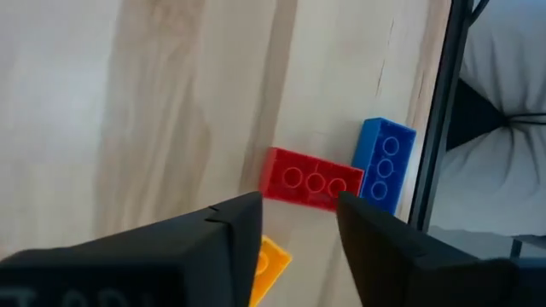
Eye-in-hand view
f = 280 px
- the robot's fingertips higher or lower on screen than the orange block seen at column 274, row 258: Higher.
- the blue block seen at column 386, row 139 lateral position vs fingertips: 0.067 m to the right.
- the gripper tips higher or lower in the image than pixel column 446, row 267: Higher.
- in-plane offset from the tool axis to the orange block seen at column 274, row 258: 0.011 m to the left and 0.067 m down.
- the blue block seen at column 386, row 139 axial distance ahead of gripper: 0.091 m.
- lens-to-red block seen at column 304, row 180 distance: 0.178 m.
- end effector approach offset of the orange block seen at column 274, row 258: 0.047 m.
